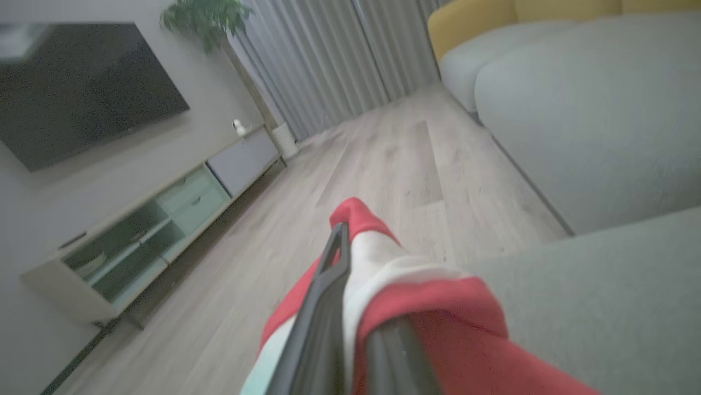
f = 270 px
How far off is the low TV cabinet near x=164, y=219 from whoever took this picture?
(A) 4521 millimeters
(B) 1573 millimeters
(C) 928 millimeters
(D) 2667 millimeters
B
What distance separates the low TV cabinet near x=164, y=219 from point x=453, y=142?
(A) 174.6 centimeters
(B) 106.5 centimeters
A
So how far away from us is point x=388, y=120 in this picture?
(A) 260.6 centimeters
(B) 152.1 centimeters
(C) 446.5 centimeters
A
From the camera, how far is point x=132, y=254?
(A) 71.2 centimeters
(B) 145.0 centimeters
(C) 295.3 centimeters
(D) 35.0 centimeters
B
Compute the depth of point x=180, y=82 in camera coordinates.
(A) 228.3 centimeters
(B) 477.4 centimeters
A
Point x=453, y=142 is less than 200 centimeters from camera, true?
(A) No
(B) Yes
B
